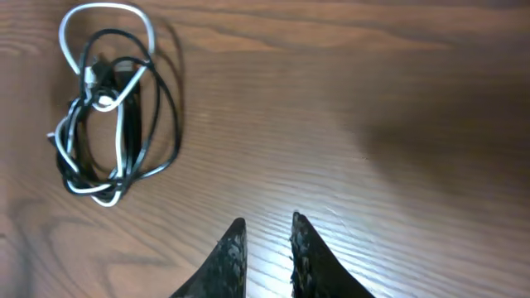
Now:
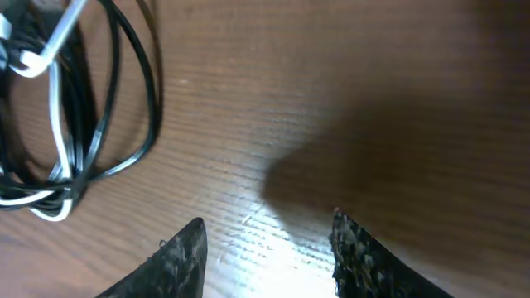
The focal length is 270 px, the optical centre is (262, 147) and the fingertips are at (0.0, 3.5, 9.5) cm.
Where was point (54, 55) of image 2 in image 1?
[122, 99]
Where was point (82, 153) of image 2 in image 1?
[131, 162]
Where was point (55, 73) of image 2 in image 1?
[121, 110]
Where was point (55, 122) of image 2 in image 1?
[118, 141]
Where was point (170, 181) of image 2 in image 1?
[192, 178]
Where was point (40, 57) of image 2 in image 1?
[113, 100]
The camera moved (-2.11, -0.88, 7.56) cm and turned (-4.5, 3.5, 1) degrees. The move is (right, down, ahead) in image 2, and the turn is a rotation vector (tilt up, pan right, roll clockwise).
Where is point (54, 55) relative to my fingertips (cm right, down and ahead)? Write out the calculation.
In image 1: (122, 99)
Lens distortion: small
Corrected for the turn = (122, 99) rotated by (4.5, -3.5, -1) degrees = (97, 77)
Shift in x = 97 - 54 = 43 px
Pixels from centre = 97 - 262 = -165 px
Depth = (focal length * move right - pixels from centre * move ahead) / shift = (270 * (-2.11) - (-165) * 7.56) / 43 = (-569.7 - (-1247.4)) / 43 = 677.7 / 43 = 15.8 cm
Right of the camera ≈ -12.4 cm
Down from the camera ≈ -5.5 cm
From the fingertips = (right, down, depth) - fingertips = (-12.4, -5.5, 15.8) - (0.0, 3.5, 9.5) = (-12.4, -9.0, 6.3) cm
Between the fingers? no
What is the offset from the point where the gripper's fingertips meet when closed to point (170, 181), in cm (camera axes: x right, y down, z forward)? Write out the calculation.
In image 1: (192, 178)
Lens distortion: small
Corrected for the turn = (192, 178) rotated by (4.5, -3.5, -1) degrees = (175, 158)
Shift in y = 158 - 181 = -23 px
Pixels from centre = 158 - 147 = 11 px
Depth = (focal length * move down - pixels from centre * move ahead) / shift = (270 * (-0.88) - 11 * 7.56) / (-23) = (-237.6 - 83.16) / (-23) = -320.76 / (-23) = 13.9 cm
Right of the camera = (x - centre x) * depth / focal length = (170 - 262) * 13.9 / 270 = -4.7 cm
Down from the camera = (y - centre y) * depth / focal length = (181 - 147) * 13.9 / 270 = 1.8 cm
From the fingertips = (right, down, depth) - fingertips = (-4.7, 1.8, 13.9) - (0.0, 3.5, 9.5) = (-4.7, -1.7, 4.4) cm
Between the fingers? no
